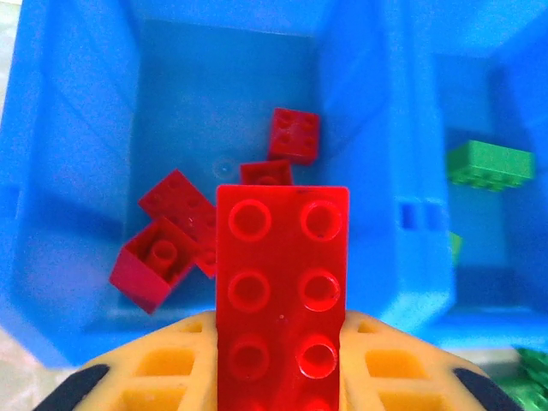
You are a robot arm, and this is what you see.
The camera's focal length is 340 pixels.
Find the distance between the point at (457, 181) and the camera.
25.4 cm
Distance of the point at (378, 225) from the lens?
14.3 cm
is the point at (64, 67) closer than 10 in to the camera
Yes
